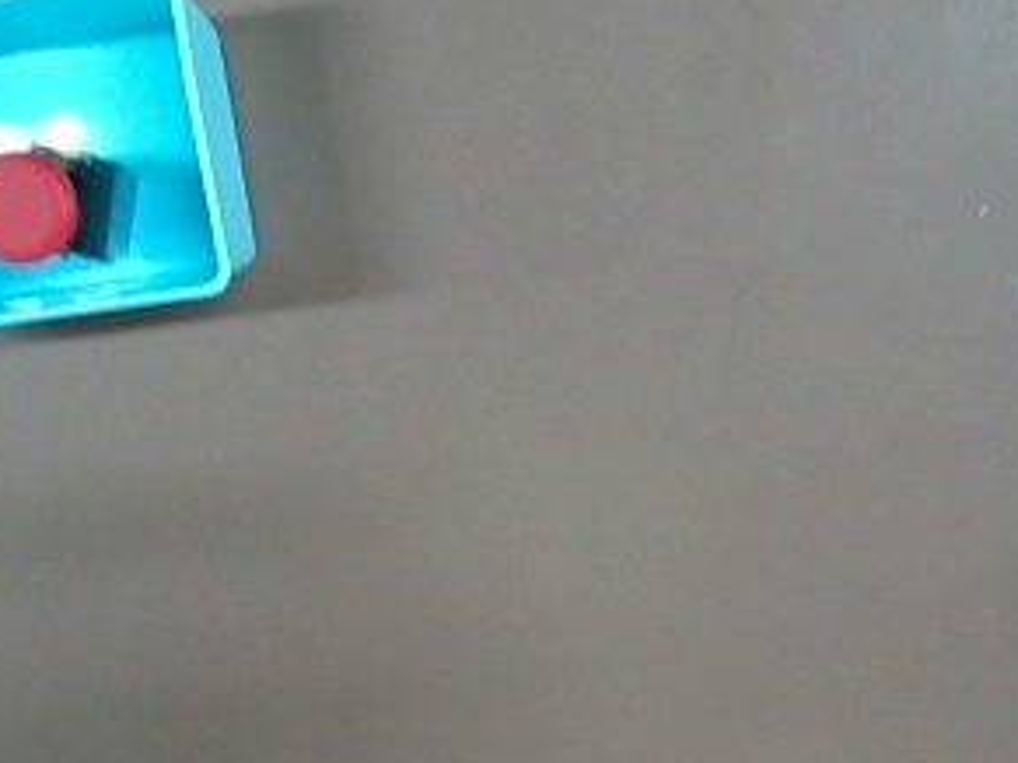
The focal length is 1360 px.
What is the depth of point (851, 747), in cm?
56.3
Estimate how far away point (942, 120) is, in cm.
51.0
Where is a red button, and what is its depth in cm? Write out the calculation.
Pixel: (19, 201)
Opposite edges: (20, 152), (20, 260)
Apparent span = 260 - 152 = 108 px
Actual span ≈ 3.6 cm
Depth = focal length × actual span / apparent span = 1360 × 3.6 / 108 = 45.3 cm
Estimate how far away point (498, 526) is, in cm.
54.8
